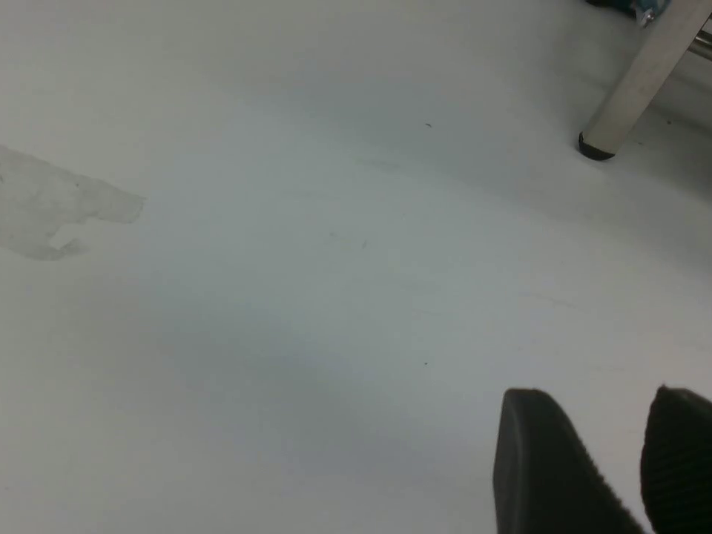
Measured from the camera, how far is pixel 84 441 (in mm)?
199

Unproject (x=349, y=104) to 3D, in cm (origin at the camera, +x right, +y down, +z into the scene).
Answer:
(-0.3, -8.5, 35.3)

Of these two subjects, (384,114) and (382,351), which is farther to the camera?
(384,114)

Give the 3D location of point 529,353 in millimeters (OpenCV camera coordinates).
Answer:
(70, 35, 273)

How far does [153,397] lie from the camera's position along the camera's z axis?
0.214 m

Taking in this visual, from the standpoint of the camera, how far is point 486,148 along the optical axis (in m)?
0.361

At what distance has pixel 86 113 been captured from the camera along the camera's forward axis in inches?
11.51

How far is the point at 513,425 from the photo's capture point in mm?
105

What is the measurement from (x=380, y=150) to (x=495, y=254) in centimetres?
7.8

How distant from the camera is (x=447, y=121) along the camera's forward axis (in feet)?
1.208

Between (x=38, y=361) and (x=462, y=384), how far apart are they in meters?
0.148

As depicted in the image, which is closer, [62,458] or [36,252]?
[62,458]

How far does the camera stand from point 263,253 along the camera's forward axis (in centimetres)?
26.8

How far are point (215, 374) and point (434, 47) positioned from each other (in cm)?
27.5

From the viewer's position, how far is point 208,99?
0.323m

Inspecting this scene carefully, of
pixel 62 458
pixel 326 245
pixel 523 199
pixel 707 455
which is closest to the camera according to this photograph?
pixel 707 455

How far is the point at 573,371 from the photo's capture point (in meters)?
0.273

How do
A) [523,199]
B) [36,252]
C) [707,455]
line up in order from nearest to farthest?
[707,455]
[36,252]
[523,199]

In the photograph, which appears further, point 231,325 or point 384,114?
point 384,114

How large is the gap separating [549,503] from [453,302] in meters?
0.197

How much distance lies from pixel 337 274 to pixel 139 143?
10.5cm

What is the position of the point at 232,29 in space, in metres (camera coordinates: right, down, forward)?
(-0.068, -0.130, 0.369)

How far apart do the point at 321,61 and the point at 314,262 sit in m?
0.150
